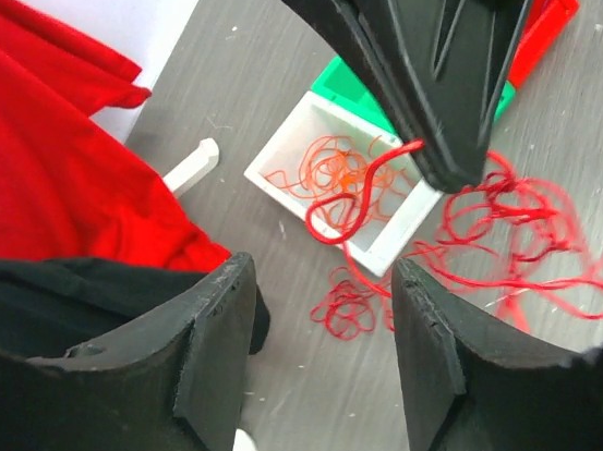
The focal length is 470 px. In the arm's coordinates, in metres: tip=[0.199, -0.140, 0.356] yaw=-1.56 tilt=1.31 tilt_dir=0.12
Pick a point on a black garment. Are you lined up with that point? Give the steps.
Black garment: at (28, 306)
Spot straight below the gripper: (460, 364)
Offset right in the picture ≈ -0.183 m
Offset up in the picture ≈ 0.008 m
Picture right, in the arm's axes = (cos(yaw), sin(yaw)) = (cos(-1.56), sin(-1.56)) = (0.011, -1.000)
Picture up, in the arm's axes = (-sin(yaw), cos(yaw)) = (1.000, 0.011)
Move = offset right · picture right + offset up · picture up = -0.183 · (0.011, -1.000) + 0.008 · (1.000, 0.011) = (0.006, 0.183) m
New position = tip + move = (0.199, -0.140) + (0.006, 0.183) = (0.205, 0.043) m
Length of the move = √(0.006² + 0.183²) = 0.183 m
Lined up (within 0.02 m)? 0.183 ≥ 0.02, so no
